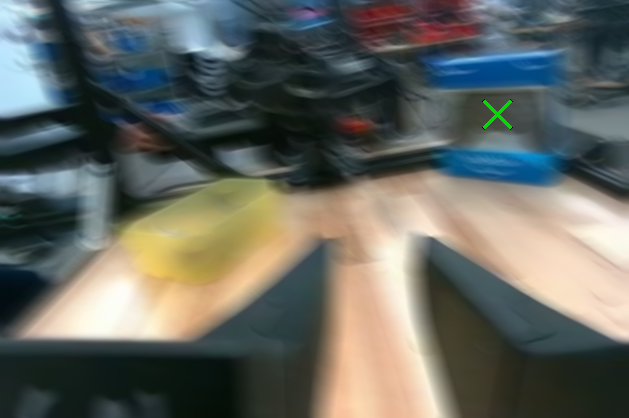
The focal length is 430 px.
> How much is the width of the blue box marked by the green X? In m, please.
~0.159 meters.
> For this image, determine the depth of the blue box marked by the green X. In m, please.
~0.629 meters.
